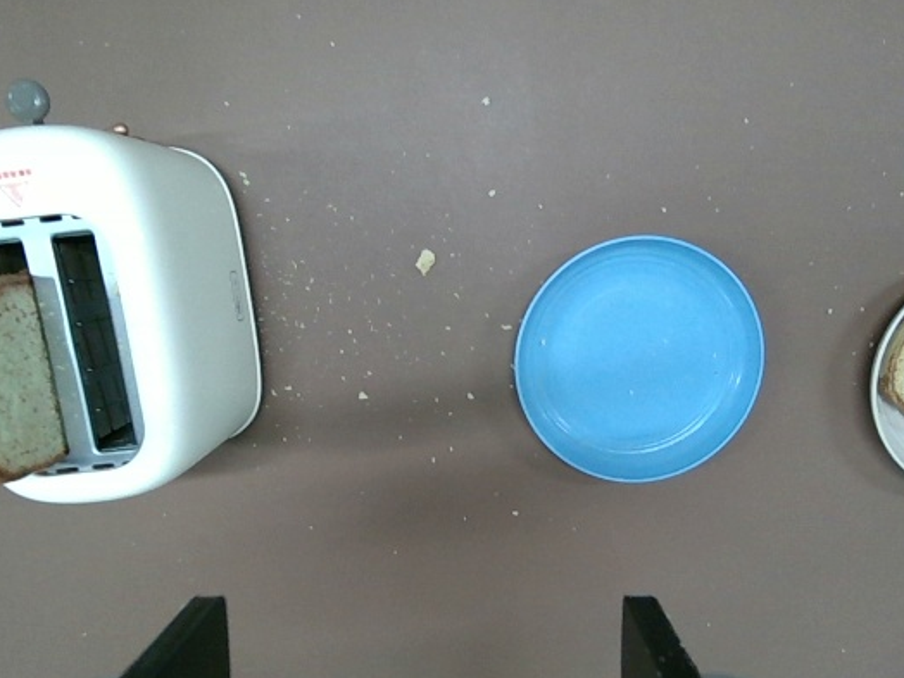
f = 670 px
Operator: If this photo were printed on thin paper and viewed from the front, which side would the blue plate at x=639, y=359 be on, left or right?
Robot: Right
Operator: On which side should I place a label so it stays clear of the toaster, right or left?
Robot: Right
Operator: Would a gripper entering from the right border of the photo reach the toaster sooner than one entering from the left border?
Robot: No
